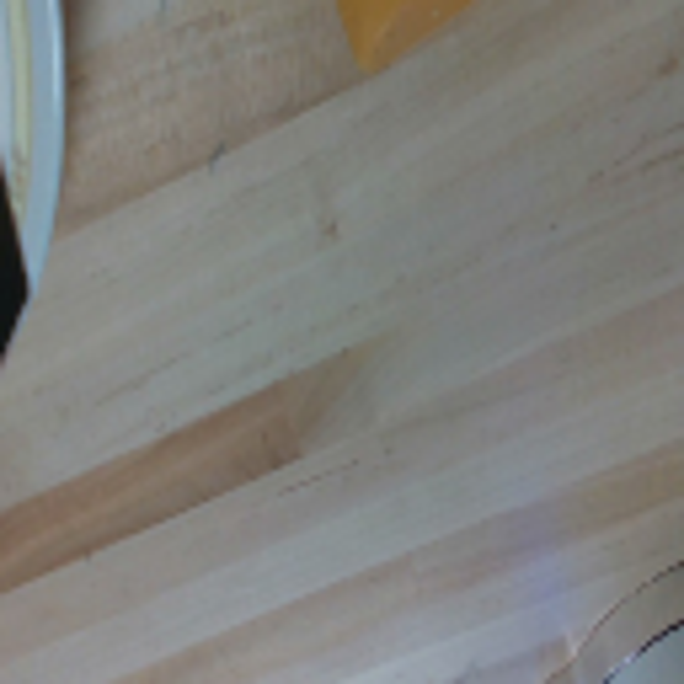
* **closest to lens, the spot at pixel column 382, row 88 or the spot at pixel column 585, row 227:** the spot at pixel column 382, row 88
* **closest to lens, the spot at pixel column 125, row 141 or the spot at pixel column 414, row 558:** the spot at pixel column 125, row 141
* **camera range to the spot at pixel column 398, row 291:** 0.22 m
